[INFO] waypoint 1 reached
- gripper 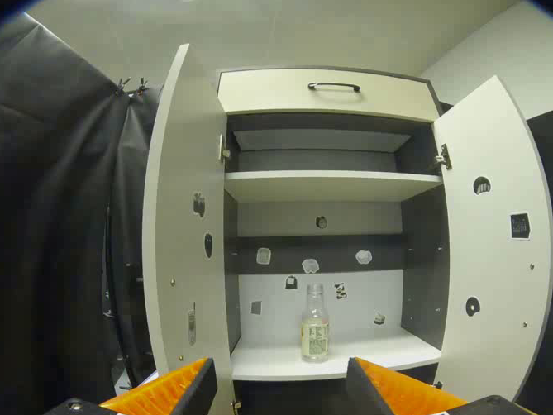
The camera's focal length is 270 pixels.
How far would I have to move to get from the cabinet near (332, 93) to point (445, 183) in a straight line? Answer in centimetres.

Approximately 31.9 cm.

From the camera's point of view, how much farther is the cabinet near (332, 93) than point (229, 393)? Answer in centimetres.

Approximately 15.5 cm.

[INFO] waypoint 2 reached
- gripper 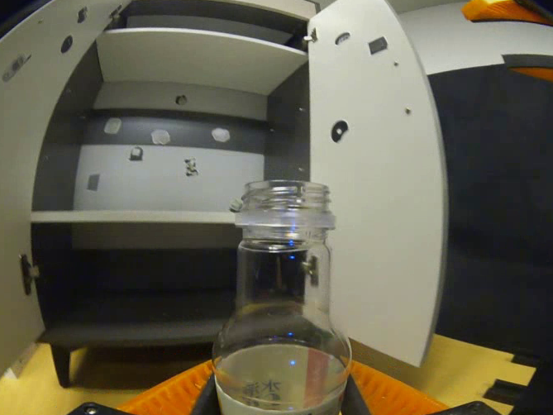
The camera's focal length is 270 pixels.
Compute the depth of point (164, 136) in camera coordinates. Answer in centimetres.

Approximately 60.0 cm.

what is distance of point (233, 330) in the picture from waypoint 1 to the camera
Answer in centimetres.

Approximately 57.9 cm.

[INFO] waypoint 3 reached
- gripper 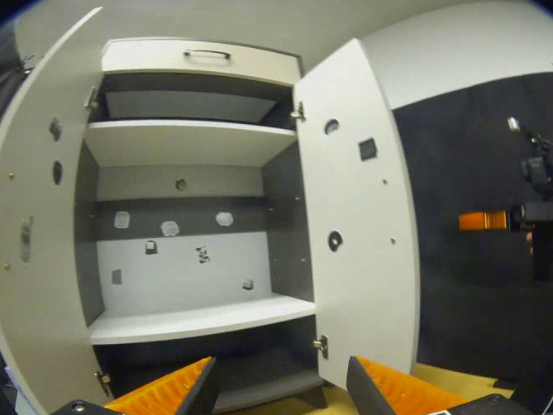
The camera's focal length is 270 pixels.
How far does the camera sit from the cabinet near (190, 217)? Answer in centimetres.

Approximately 69.3 cm.

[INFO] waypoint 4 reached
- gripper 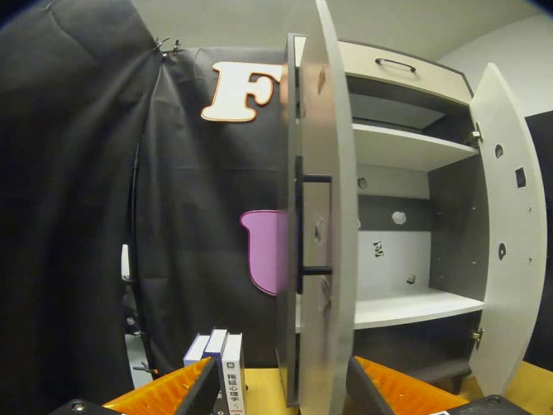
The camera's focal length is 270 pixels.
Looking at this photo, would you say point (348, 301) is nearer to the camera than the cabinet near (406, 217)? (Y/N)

Y.

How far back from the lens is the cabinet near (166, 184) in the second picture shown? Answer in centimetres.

Approximately 59.7 cm.

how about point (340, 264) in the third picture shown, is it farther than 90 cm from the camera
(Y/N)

N.

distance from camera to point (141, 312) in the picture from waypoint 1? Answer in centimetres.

Approximately 71.4 cm.

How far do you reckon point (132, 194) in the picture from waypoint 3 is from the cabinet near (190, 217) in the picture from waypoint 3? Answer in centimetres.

Approximately 17.7 cm.

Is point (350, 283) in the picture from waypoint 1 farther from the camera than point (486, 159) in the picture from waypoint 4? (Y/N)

Y.

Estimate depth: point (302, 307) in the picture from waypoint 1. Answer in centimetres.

Approximately 68.1 cm.

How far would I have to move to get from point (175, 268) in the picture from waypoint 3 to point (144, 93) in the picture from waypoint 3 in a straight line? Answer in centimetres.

Approximately 52.6 cm.

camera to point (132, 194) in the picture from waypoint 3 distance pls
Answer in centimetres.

Approximately 63.5 cm.

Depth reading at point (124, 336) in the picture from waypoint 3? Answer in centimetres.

Approximately 34.9 cm.

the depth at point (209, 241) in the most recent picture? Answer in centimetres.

Approximately 76.7 cm.

